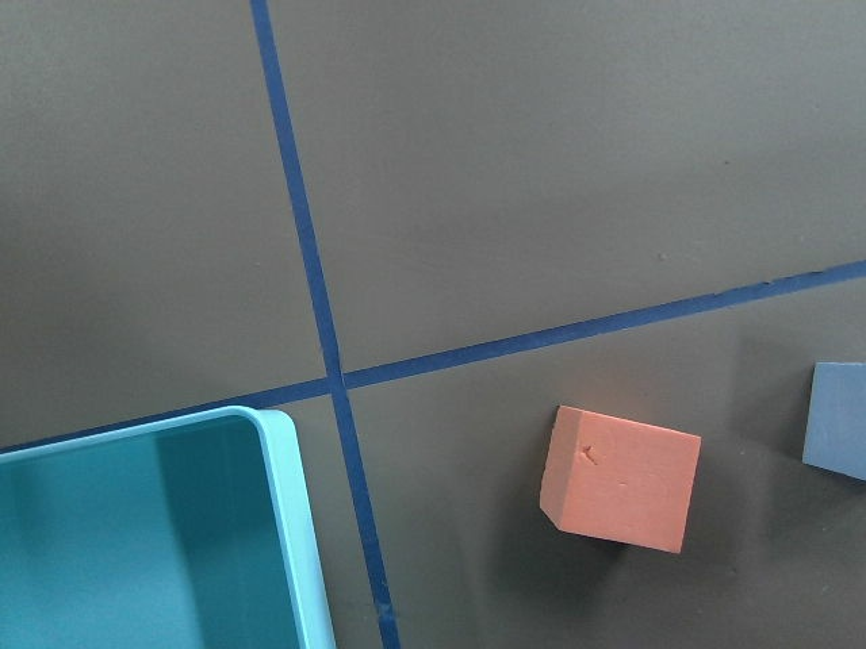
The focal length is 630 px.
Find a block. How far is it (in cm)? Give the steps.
Location: (617, 480)
Edge pixels: (607, 538), (630, 421)
Size in pixels = sqrt((630 - 607)^2 + (538 - 421)^2) = 119 px
True size ≈ 5.9 cm
Distance from the camera = focal length * true size / size in pixels = 630 * 5.9 / 119 = 31.2 cm
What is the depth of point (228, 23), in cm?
37.9
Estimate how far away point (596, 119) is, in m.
0.383
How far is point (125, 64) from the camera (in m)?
0.376
